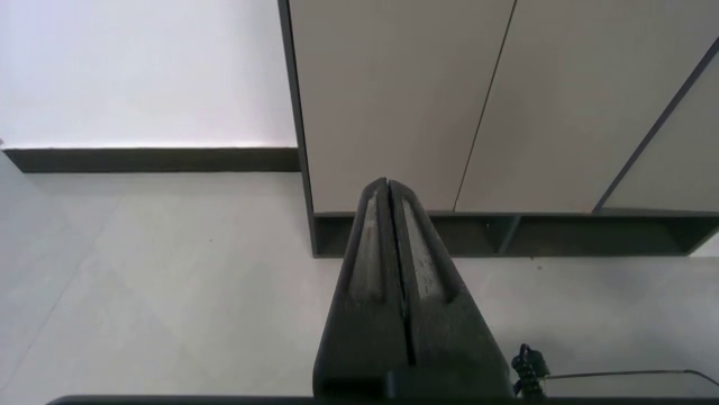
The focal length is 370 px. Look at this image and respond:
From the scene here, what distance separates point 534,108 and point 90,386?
2.838 feet

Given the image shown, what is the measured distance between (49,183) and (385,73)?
0.97 m

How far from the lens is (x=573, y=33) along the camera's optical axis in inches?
17.95

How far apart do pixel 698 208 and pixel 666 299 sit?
0.21 metres

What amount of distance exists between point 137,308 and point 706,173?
1125 mm

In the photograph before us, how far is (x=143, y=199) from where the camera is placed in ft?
3.02

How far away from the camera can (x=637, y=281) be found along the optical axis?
0.82 metres

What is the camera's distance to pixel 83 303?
2.407 feet

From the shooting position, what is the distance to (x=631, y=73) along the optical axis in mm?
502

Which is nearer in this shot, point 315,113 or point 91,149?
point 315,113

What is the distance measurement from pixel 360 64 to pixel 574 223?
0.72 metres

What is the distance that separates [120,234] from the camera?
2.782ft

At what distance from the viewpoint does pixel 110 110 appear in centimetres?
84.6

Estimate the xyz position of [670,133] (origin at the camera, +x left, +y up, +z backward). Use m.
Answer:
(-0.513, 0.125, -0.585)

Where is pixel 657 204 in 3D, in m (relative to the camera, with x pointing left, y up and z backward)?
(-0.608, 0.011, -0.723)

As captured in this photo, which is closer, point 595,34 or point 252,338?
point 595,34

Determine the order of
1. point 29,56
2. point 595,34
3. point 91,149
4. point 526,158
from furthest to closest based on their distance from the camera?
point 91,149 > point 29,56 > point 526,158 > point 595,34

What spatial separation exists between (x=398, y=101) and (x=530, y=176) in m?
0.29

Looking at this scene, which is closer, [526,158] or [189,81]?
[526,158]

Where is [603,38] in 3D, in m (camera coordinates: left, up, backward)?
(-0.319, 0.221, -0.463)

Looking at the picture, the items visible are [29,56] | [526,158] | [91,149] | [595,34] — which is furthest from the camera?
[91,149]

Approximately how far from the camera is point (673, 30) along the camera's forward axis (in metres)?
0.46

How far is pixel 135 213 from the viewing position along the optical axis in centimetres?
89.2
